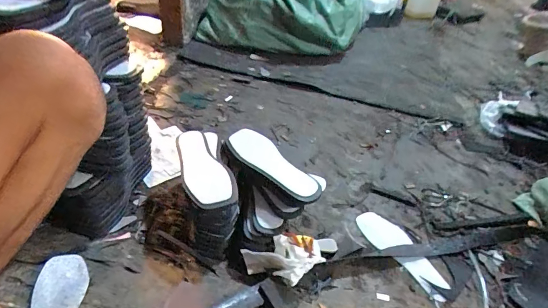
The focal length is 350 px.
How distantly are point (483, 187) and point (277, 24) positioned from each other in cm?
99.1

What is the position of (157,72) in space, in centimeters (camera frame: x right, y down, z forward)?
(-45.3, -31.6, 135.4)

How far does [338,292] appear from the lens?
2.257 feet

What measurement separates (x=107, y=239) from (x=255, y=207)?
31.3cm

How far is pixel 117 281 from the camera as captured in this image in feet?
1.982

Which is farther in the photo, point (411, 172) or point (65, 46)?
point (411, 172)

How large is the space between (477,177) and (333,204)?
0.439 meters

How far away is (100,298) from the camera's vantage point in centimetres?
56.7

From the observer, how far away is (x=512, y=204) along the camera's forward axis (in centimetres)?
90.6

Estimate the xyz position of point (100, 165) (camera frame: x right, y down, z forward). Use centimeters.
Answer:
(-31.5, 2.0, 63.1)

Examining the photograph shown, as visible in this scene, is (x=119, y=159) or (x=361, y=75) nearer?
(x=119, y=159)

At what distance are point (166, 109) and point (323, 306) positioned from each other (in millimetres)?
770

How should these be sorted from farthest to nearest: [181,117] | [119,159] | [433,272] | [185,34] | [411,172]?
[185,34] → [181,117] → [411,172] → [433,272] → [119,159]

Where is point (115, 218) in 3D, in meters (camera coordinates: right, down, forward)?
(-0.348, 0.142, 0.765)

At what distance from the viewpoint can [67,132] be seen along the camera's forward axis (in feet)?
1.243

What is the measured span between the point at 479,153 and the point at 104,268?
1062 mm

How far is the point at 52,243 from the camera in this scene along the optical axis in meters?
0.664

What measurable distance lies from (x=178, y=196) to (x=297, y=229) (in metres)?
0.291

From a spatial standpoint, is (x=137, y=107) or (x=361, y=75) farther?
(x=361, y=75)

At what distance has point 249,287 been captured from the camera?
639 millimetres

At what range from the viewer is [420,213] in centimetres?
87.0

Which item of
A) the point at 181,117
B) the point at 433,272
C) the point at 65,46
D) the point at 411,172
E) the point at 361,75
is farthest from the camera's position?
the point at 361,75

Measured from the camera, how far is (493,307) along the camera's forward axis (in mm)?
693
